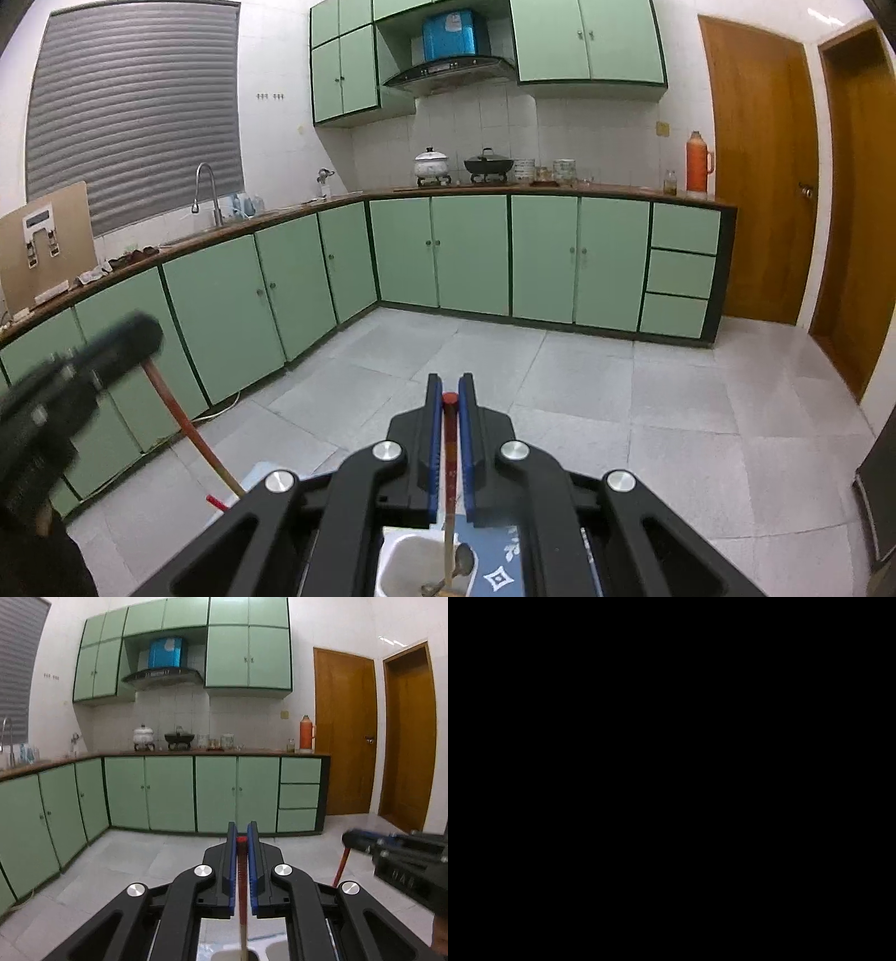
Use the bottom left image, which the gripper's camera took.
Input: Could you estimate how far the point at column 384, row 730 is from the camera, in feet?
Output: It's 6.8 ft away.
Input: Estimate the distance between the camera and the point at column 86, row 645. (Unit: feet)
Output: 5.8 ft.
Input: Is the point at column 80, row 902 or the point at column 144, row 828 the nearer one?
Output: Should be the point at column 80, row 902.
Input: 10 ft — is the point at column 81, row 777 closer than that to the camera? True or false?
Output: True.
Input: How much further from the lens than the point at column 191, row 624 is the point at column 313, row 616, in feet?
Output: Depth difference is 0.9 ft.
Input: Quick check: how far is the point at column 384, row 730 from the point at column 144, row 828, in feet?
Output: About 9.7 ft, straight-line.
